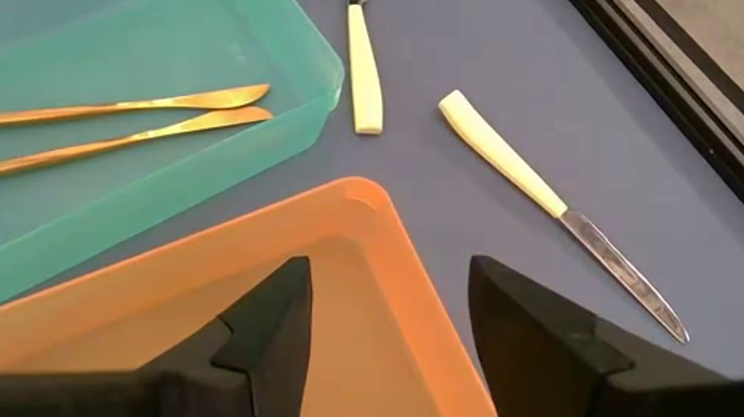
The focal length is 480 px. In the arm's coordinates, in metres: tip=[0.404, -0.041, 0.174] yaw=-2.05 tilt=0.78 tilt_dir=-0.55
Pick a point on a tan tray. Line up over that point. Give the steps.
Tan tray: pixel (398, 414)
Where the gripper would land: (343, 368)
Gap right in the picture ≈ 0.030 m
Gap up in the picture ≈ -0.024 m
Picture right, in the arm's axes = (cos(yaw), sin(yaw)) = (cos(-2.05), sin(-2.05)) = (-0.461, -0.887)
Picture up, in the arm's axes = (-sin(yaw), cos(yaw)) = (0.887, -0.461)
Move = gap right × picture right + gap up × picture up = 0.030 × (-0.461, -0.887) + (-0.024) × (0.887, -0.461) = (-0.035, -0.016) m
Target = tip + move = (0.404, -0.041) + (-0.035, -0.016) = (0.369, -0.057) m
Distance to move = √((-0.035)² + (-0.016)²) = 0.038 m
Lined up to begin with (within 0.02 m)? 0.038 ≥ 0.02, so no
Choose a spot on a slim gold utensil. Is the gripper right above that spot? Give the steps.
Slim gold utensil: pixel (221, 119)
Where the gripper would land: (343, 368)
Gap right in the picture ≈ -0.082 m
Gap up in the picture ≈ 0.156 m
Picture right, in the arm's axes = (cos(yaw), sin(yaw)) = (cos(-2.05), sin(-2.05)) = (-0.461, -0.887)
Picture up, in the arm's axes = (-sin(yaw), cos(yaw)) = (0.887, -0.461)
Move = gap right × picture right + gap up × picture up = -0.082 × (-0.461, -0.887) + 0.156 × (0.887, -0.461) = (0.176, 0.001) m
Target = tip + move = (0.404, -0.041) + (0.176, 0.001) = (0.580, -0.040) m
Distance to move = √(0.176² + 0.001²) = 0.176 m
Lined up (within 0.02 m)? 0.176 ≥ 0.02, so no
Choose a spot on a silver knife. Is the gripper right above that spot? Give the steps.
Silver knife: pixel (465, 119)
Where the gripper would land: (343, 368)
Gap right in the picture ≈ 0.082 m
Gap up in the picture ≈ 0.162 m
Picture right, in the arm's axes = (cos(yaw), sin(yaw)) = (cos(-2.05), sin(-2.05)) = (-0.461, -0.887)
Picture up, in the arm's axes = (-sin(yaw), cos(yaw)) = (0.887, -0.461)
Move = gap right × picture right + gap up × picture up = 0.082 × (-0.461, -0.887) + 0.162 × (0.887, -0.461) = (0.106, -0.147) m
Target = tip + move = (0.404, -0.041) + (0.106, -0.147) = (0.510, -0.188) m
Distance to move = √(0.106² + (-0.147)²) = 0.181 m
Lined up (within 0.02 m)? 0.181 ≥ 0.02, so no
